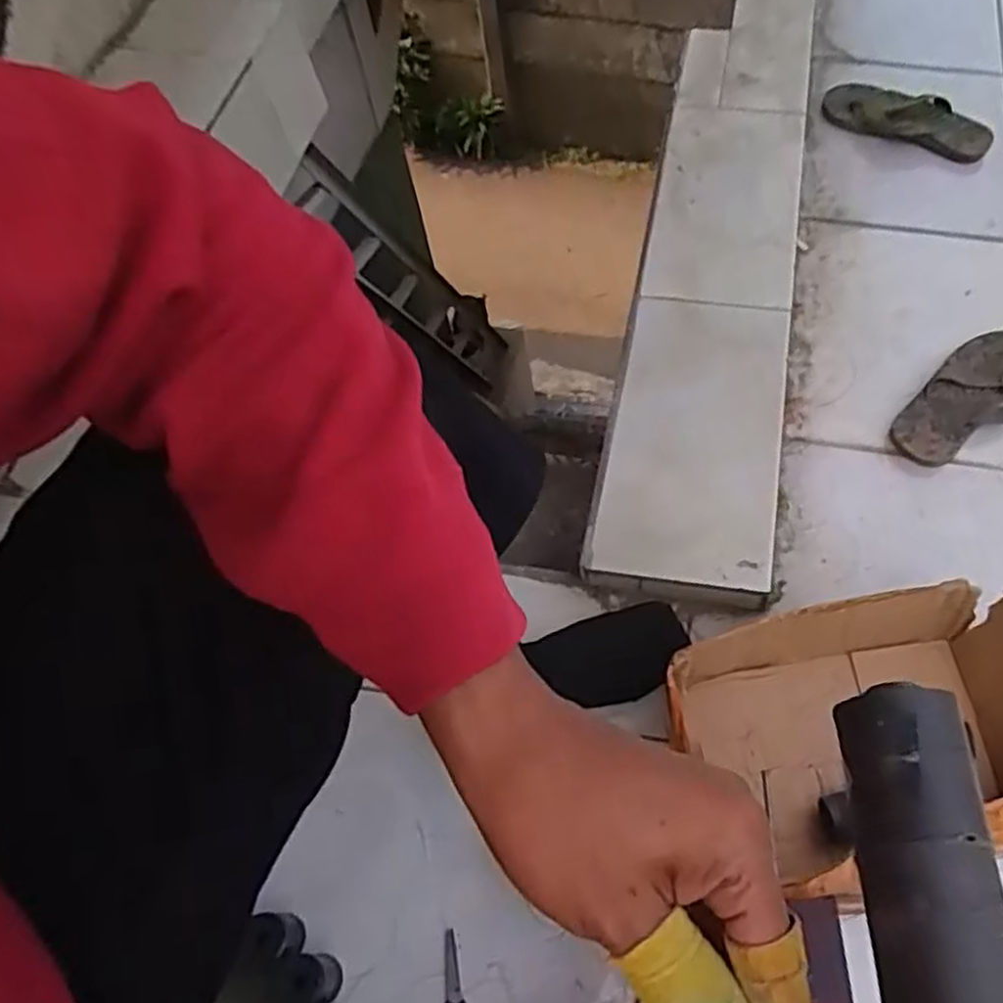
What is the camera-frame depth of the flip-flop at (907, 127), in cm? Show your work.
Opposite edges: (823, 94), (992, 144)
Physical size parallel to the image plane ≈ 27.5 cm
Apparent size = √((992 - 823)² + (144 - 94)²) = 176 px
Focal length ≈ 780 px
Depth = focal length × physical size / apparent size = 780 × 27.5 / 176 = 121.9 cm
